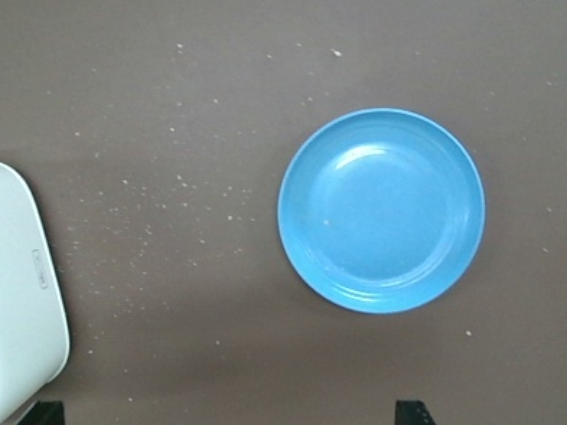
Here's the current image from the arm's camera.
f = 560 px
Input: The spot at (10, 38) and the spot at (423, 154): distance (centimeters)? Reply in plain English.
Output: I get 42.2 cm.
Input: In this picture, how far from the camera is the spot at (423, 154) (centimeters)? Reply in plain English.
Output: Maybe 54.8 cm.
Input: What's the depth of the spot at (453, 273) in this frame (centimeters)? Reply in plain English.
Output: That's 54.5 cm.
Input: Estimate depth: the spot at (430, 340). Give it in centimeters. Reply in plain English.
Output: That's 57.5 cm.
